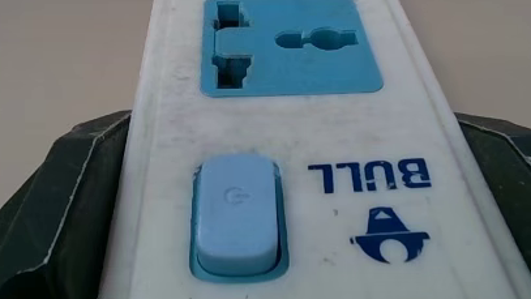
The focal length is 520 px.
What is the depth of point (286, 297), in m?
0.06
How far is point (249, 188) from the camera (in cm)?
7.0
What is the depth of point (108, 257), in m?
0.07
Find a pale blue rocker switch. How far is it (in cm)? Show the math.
Location: (235, 214)
Endpoints: (238, 153), (238, 281)
Size in pixels = 281 - 153 = 128 px
Actual size: about 1.7 cm
Distance = focal length * actual size / size in pixels = 520 * 1.7 / 128 = 6.9 cm
